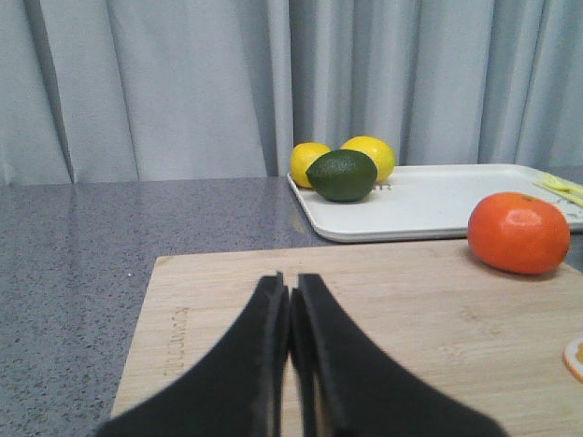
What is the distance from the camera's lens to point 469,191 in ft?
2.021

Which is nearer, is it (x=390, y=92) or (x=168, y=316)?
(x=168, y=316)

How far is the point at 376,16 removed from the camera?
0.676 m

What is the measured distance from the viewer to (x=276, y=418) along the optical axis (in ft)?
0.261

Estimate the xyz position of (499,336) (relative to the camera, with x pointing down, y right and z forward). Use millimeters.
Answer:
(71, 125, 283)

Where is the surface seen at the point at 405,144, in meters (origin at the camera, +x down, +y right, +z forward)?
(-0.125, 0.192, 0.767)

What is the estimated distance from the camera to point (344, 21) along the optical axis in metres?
0.678

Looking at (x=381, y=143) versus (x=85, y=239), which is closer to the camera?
(x=85, y=239)

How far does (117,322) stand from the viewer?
31.8 cm

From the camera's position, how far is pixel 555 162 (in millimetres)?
806

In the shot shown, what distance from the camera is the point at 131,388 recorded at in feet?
0.767

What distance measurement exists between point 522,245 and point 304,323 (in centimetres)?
29.2

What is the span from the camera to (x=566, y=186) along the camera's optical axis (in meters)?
0.607

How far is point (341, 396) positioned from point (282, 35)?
636 mm

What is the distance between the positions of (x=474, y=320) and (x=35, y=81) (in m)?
0.583

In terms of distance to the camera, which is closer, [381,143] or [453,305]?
[453,305]

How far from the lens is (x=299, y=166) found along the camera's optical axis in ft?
1.980

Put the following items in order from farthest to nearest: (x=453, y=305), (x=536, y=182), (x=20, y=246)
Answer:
(x=536, y=182)
(x=20, y=246)
(x=453, y=305)

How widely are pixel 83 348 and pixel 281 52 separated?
48.9 centimetres

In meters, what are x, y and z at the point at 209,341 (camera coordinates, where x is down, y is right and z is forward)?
(0.072, -0.048, 0.272)

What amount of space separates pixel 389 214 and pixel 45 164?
465mm

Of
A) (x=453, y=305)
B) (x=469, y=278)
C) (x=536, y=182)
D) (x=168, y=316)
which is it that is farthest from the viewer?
(x=536, y=182)

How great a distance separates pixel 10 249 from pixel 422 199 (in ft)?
1.507
